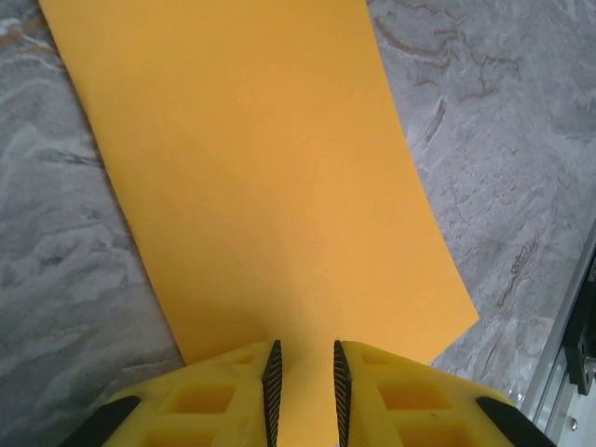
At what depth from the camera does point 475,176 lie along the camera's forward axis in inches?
7.08

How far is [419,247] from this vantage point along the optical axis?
0.470ft

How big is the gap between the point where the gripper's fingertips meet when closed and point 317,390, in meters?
0.022

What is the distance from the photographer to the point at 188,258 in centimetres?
8.2

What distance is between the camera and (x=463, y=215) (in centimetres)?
17.2

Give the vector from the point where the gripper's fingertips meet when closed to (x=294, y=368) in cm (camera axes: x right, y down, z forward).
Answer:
(-0.4, 0.6, 1.0)

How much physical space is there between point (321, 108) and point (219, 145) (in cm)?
3.7

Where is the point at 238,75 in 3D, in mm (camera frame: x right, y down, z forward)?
(-16, -37, 90)

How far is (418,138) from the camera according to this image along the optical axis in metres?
0.145

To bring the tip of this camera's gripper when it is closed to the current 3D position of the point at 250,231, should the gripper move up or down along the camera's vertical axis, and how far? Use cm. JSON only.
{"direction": "up", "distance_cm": 3.3}

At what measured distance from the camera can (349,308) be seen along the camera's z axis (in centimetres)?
11.7

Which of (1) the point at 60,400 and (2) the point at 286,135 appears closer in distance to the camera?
(1) the point at 60,400

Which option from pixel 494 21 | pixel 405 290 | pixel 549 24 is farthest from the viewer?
pixel 549 24

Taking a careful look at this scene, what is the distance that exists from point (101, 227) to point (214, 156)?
29mm

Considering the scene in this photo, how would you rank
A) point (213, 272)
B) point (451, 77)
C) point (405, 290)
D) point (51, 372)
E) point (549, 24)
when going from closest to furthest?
point (51, 372) → point (213, 272) → point (405, 290) → point (451, 77) → point (549, 24)

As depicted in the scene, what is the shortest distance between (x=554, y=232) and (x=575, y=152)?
0.284 ft

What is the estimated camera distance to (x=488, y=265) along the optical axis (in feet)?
0.632

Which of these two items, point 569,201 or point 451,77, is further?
point 569,201

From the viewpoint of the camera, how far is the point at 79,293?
2.71 inches

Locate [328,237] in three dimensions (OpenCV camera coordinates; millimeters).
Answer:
(8, 4, 111)

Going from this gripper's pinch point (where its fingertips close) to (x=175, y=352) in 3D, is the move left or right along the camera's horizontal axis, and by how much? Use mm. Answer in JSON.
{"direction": "left", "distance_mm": 30}

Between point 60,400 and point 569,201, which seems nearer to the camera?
point 60,400

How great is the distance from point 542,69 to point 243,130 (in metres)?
0.247

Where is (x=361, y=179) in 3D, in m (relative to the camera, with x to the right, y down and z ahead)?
(0.020, -0.015, 0.121)

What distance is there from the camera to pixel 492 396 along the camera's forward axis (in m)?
0.063

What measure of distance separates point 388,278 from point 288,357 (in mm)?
48

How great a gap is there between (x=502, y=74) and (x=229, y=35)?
17.3 centimetres
